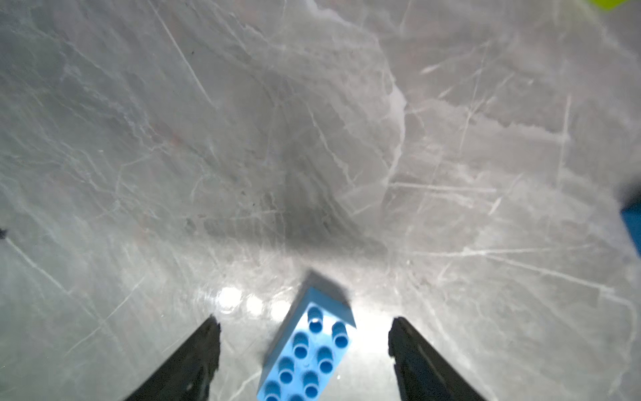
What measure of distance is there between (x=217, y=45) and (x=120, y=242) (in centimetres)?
12.5

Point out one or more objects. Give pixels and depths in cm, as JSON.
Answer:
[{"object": "long light-blue brick", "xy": [304, 361], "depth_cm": 12.6}]

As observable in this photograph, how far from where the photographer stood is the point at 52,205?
13.6 cm

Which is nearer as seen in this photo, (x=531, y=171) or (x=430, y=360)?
(x=430, y=360)

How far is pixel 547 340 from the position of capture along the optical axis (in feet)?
0.470

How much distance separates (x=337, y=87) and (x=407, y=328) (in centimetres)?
12.1

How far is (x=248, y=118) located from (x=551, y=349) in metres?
0.234

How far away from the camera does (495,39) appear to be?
0.128 meters

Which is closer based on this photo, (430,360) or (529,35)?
(430,360)

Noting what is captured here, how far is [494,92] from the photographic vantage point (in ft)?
0.427

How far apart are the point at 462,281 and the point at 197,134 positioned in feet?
0.600

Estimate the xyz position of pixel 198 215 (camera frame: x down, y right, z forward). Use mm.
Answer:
(7, -67, 136)

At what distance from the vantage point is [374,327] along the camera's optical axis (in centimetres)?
14.2

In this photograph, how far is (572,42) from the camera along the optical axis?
128 millimetres

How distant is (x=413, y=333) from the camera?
0.092 metres

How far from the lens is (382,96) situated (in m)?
0.130

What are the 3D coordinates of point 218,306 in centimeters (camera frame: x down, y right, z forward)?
(6.2, -5.7, 14.1)
